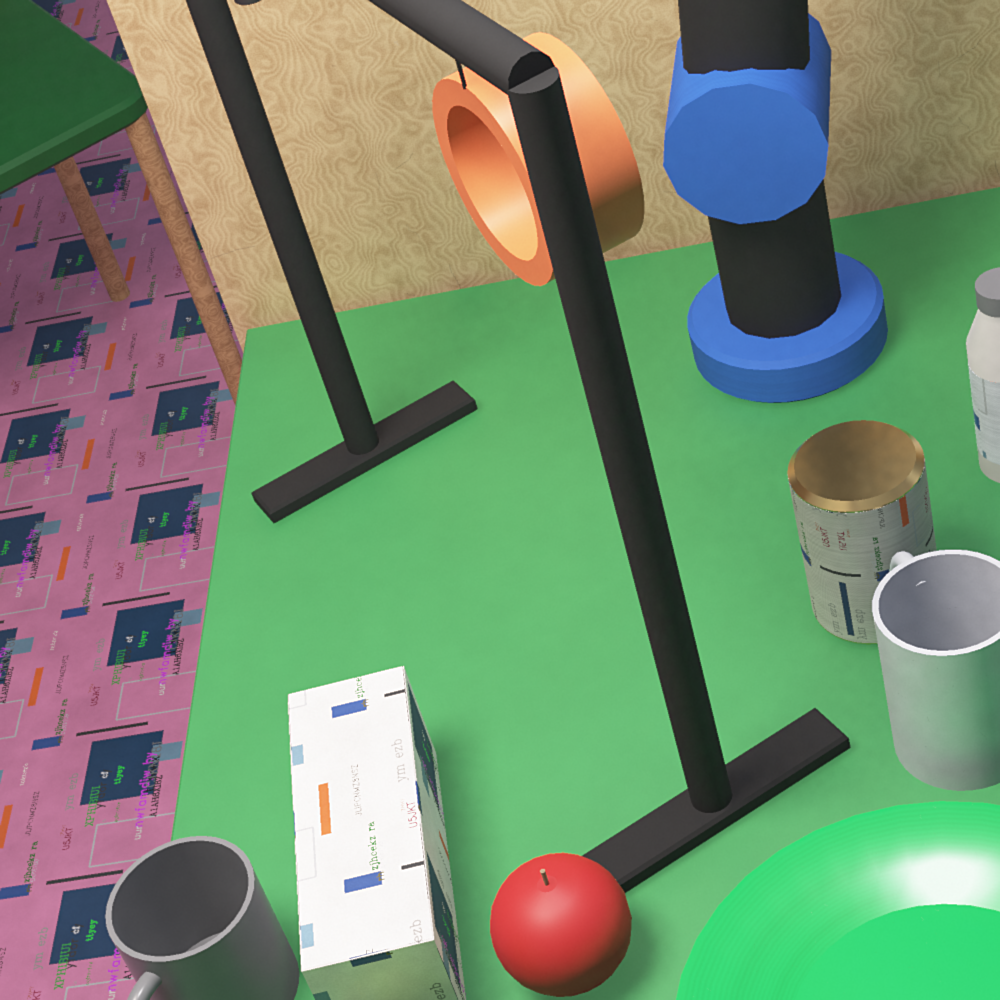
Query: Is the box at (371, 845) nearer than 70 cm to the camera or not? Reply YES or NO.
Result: NO.
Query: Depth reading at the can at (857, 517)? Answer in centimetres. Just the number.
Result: 113.7
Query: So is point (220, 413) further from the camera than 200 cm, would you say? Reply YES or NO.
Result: YES.
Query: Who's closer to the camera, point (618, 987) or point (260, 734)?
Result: point (618, 987)
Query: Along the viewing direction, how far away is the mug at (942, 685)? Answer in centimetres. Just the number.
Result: 106.4
